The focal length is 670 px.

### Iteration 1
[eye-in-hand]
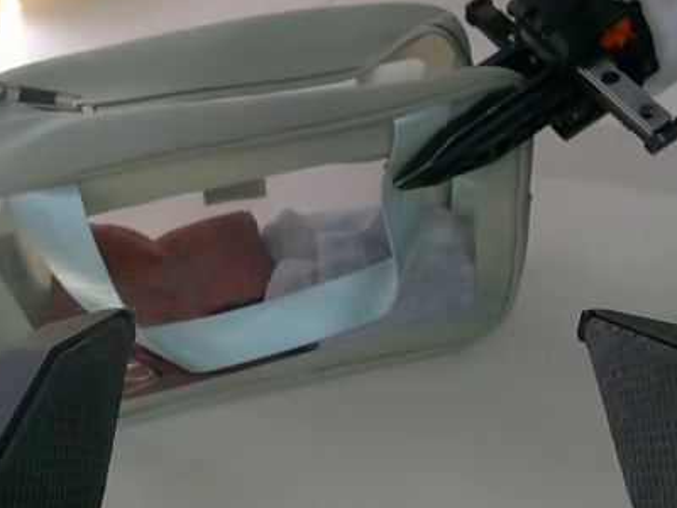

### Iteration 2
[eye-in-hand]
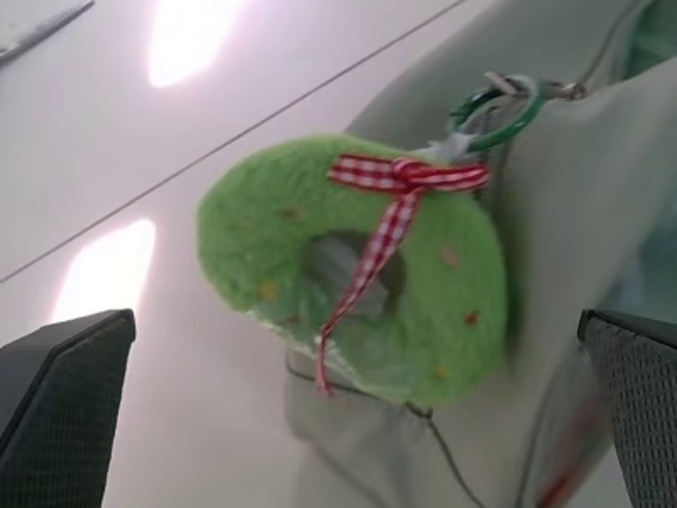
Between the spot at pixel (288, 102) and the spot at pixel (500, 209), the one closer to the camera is the spot at pixel (500, 209).
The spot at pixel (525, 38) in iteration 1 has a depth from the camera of 11.0 inches.
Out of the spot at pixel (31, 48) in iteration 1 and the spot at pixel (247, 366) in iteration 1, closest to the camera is the spot at pixel (247, 366) in iteration 1.
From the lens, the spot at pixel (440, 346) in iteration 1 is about 13.3 inches away.
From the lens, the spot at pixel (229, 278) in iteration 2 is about 6.1 inches away.
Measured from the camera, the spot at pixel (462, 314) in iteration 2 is 5.8 inches away.
